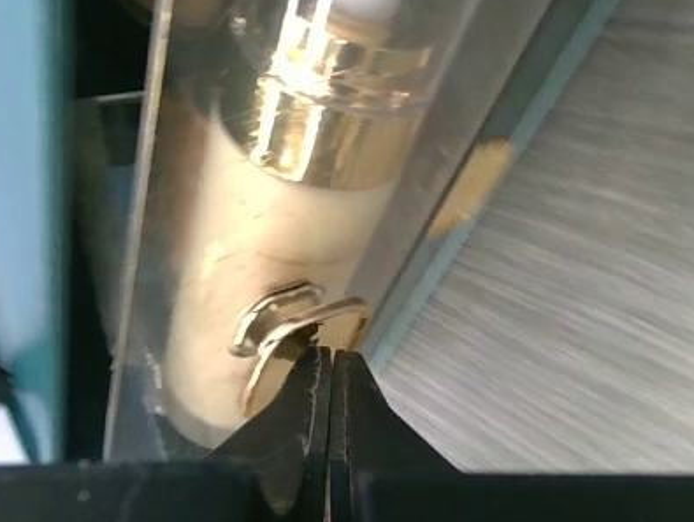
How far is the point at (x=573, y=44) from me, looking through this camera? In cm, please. 21.3 cm
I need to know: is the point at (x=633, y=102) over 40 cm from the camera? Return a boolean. False
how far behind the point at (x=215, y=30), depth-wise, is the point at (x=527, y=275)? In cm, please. 13.8 cm
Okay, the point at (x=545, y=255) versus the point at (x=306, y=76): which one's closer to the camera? The point at (x=306, y=76)
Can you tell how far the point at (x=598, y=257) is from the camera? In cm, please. 22.7 cm
